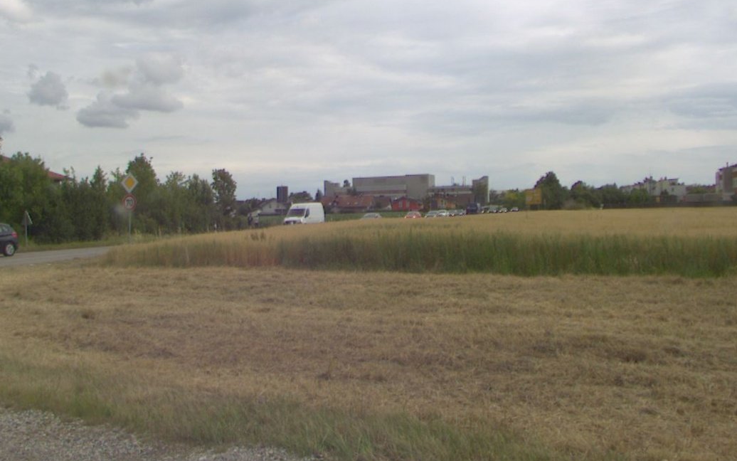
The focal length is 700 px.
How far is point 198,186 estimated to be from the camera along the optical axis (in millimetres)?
69965

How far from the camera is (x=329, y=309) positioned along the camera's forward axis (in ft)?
39.6

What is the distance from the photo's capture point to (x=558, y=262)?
18135 mm

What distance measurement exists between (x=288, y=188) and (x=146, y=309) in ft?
193

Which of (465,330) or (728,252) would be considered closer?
(465,330)

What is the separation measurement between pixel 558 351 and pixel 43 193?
48913mm

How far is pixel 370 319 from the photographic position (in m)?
10.9

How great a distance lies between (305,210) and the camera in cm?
6374

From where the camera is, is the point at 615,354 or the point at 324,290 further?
the point at 324,290

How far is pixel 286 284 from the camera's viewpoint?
15772mm

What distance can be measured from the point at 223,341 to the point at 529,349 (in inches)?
146

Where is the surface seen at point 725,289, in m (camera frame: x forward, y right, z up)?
(14.12, 6.67, -1.06)

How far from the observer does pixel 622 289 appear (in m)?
14.2

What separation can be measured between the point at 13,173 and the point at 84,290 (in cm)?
3551

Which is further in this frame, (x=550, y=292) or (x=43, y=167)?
(x=43, y=167)

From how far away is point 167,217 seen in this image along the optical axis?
61.0 m

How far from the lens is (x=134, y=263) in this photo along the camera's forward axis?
20.2m

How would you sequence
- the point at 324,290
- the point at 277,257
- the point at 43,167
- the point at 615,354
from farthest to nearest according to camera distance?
1. the point at 43,167
2. the point at 277,257
3. the point at 324,290
4. the point at 615,354

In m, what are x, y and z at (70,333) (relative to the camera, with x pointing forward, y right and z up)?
(8.79, -3.91, -1.30)

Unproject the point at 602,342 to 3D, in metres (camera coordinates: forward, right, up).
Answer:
(8.98, 2.82, -1.31)

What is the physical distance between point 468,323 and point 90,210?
47453 millimetres

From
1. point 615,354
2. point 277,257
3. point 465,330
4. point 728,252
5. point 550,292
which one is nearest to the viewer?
point 615,354

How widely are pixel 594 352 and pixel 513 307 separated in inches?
141
